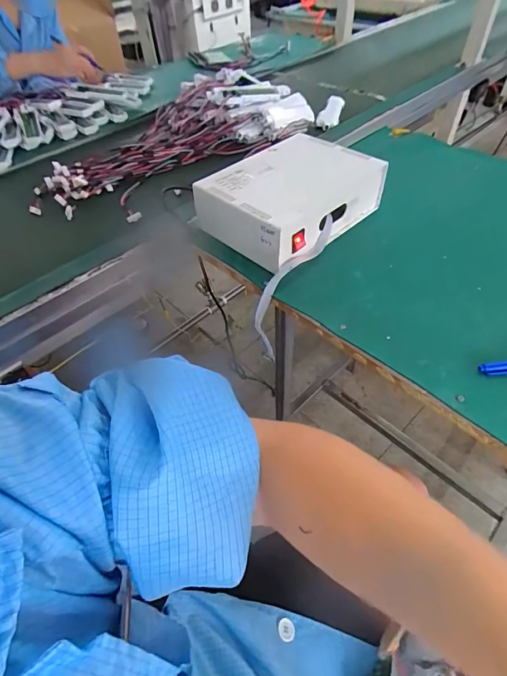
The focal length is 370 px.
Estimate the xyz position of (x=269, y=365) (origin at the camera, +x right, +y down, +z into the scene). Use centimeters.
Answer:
(6.1, 10.1, 138.2)

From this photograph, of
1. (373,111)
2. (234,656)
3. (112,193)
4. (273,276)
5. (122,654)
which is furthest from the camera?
(373,111)

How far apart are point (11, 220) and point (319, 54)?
1040 millimetres

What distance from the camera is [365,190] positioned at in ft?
1.928

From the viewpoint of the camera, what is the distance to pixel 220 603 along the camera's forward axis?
38.9cm

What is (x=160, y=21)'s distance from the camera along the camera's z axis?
1.778m

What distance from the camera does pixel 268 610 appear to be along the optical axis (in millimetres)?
401

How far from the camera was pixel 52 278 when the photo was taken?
1.699 ft

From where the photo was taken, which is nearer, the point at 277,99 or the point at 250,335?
the point at 277,99

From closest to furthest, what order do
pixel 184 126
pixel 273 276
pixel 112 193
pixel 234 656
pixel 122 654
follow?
pixel 122 654, pixel 234 656, pixel 273 276, pixel 112 193, pixel 184 126

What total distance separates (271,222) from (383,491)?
370mm

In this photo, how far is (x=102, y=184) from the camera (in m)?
0.649

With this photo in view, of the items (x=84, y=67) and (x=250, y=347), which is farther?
(x=250, y=347)

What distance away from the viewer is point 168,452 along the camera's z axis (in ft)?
0.655

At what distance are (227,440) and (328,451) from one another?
0.068m

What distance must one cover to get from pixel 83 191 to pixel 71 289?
0.210 meters

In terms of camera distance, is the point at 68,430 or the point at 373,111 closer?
the point at 68,430

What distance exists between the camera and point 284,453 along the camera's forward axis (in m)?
0.259

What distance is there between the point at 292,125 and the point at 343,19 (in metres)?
1.002

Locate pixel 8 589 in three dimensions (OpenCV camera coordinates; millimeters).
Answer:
(-93, 96, 141)

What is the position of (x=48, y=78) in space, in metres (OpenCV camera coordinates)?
(-0.475, -0.601, 0.859)

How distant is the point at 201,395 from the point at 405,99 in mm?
979

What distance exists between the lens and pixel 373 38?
124.8 cm
